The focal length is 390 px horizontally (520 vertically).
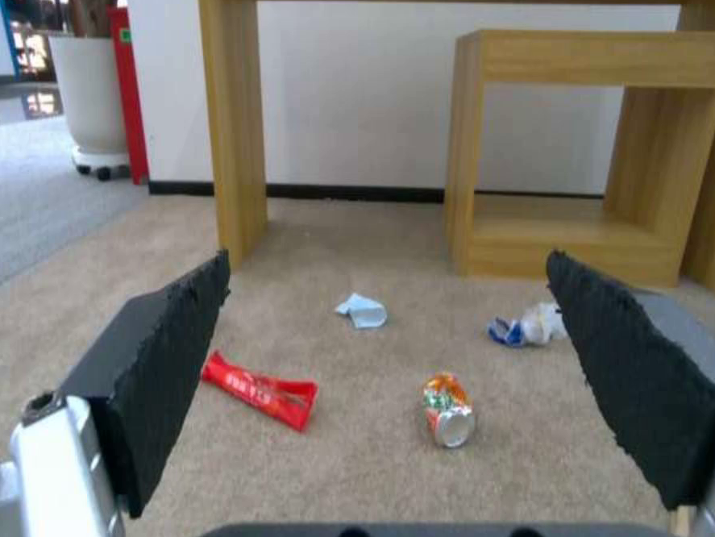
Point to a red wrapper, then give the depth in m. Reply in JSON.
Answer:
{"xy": [257, 388], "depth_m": 0.656}

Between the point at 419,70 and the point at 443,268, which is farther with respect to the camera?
the point at 419,70

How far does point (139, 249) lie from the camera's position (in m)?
1.19

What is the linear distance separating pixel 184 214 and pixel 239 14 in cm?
62.2

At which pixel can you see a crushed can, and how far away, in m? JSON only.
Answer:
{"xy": [448, 407], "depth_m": 0.612}

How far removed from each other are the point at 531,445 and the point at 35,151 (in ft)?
9.77

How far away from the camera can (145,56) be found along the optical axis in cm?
153.3

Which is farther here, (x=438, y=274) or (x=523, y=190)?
(x=523, y=190)

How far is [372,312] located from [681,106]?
910 millimetres

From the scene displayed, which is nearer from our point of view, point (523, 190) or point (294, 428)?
point (294, 428)

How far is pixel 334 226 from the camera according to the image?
4.534 feet

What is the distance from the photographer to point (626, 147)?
4.030 ft

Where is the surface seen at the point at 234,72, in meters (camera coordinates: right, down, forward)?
(-0.334, -0.398, 1.053)

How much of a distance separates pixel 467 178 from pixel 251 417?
0.70m

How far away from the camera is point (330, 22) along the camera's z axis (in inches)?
58.35

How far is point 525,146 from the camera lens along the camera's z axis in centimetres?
153.9

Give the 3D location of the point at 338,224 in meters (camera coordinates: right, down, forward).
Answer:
(-0.069, -0.118, 1.397)

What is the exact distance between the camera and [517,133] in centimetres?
152.9

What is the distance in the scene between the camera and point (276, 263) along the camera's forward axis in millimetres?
1129
